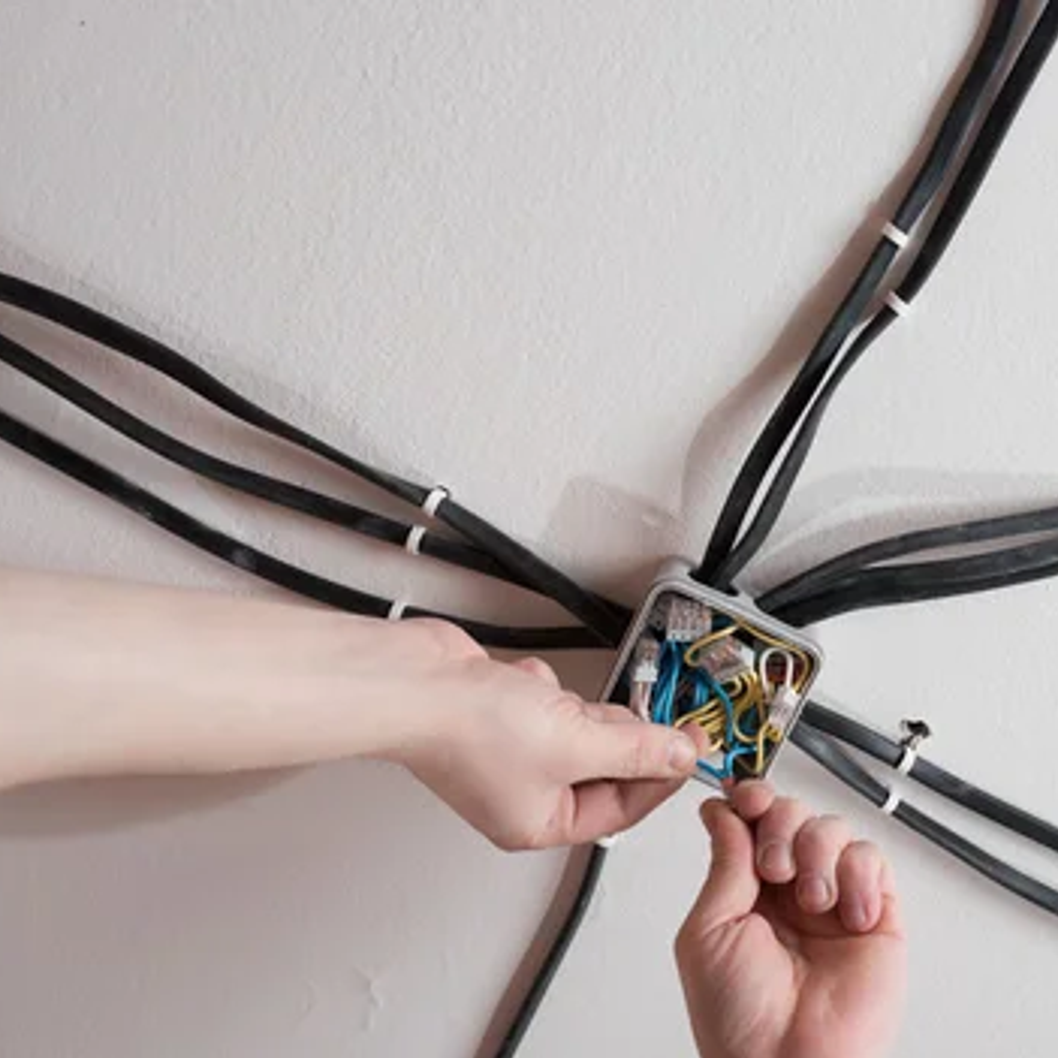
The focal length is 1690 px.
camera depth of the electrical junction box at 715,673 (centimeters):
73.0
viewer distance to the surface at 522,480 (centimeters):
75.1
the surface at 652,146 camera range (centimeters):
68.9
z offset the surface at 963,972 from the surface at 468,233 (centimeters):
14.0
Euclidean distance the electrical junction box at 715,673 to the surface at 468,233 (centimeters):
21.3
